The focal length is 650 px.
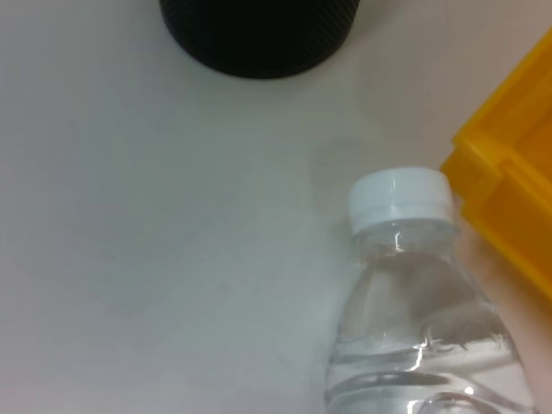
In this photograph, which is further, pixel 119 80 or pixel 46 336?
pixel 119 80

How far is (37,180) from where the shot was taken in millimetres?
229

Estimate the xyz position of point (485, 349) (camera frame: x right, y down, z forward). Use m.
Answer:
(0.058, 0.039, 0.184)

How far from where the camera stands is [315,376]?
0.216m

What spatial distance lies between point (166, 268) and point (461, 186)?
3.93 inches

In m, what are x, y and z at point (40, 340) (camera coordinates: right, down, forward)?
(-0.075, 0.043, 0.212)

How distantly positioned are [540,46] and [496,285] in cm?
9.7

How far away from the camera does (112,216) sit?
22.7 centimetres

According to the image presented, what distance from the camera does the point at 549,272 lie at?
20.0 centimetres

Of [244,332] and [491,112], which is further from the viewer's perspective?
[244,332]

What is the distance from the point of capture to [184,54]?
25.0 cm

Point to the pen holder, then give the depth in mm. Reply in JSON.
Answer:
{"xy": [266, 1], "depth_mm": 208}

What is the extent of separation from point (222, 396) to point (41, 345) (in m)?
0.060

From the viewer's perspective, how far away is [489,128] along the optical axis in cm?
17.8

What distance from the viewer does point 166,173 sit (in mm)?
234

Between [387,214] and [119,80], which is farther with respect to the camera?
[119,80]

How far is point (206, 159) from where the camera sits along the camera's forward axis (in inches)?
9.34
